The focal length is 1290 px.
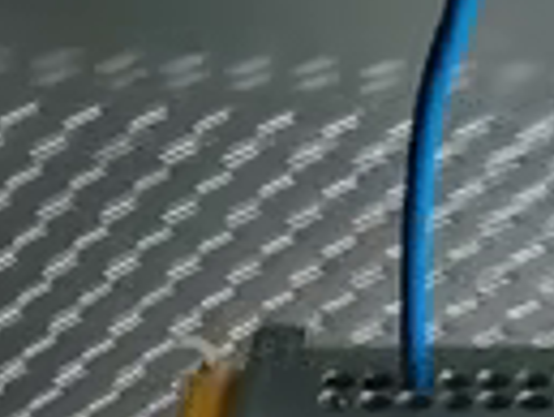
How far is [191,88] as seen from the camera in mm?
398

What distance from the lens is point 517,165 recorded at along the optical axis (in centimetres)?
39.1

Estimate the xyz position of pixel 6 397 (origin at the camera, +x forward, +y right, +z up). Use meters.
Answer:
(0.452, -0.091, -0.064)

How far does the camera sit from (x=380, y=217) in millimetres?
404

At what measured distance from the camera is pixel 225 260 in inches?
16.49

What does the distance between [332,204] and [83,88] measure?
83 mm

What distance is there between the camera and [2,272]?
0.434 meters

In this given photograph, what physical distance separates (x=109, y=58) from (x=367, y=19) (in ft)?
0.259

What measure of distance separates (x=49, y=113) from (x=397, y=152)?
0.107 meters

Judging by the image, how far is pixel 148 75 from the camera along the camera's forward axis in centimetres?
39.9

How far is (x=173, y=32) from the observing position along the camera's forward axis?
39.2 centimetres

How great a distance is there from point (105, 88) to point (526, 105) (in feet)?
0.419

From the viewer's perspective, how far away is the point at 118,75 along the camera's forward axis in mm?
400

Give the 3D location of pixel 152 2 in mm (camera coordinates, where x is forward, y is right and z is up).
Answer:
(389, -36, 61)

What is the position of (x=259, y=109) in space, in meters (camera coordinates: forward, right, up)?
(0.397, -0.005, 0.030)

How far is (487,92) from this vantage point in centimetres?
38.3
